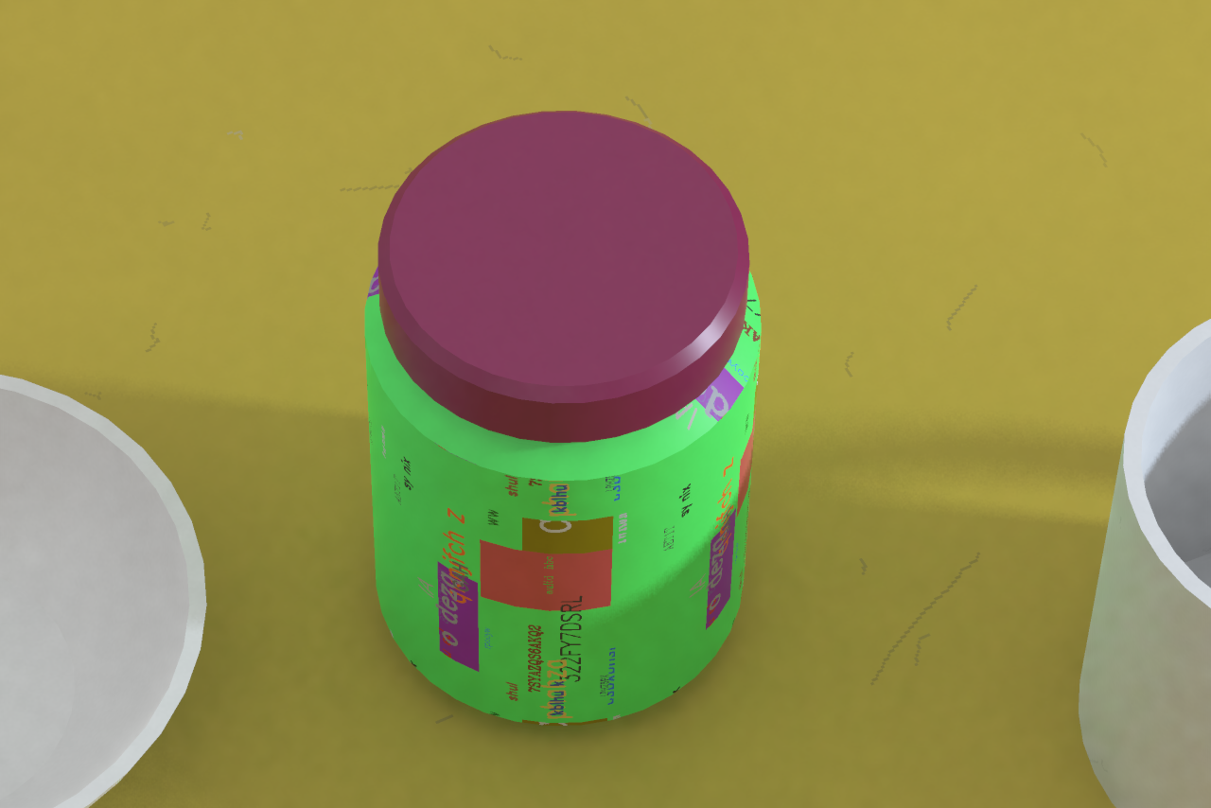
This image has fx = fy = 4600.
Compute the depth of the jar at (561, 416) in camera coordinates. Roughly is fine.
30 inches

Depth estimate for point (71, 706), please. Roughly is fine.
33 inches

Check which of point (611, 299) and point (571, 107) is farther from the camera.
Point (571, 107)

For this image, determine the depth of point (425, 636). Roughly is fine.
32 inches

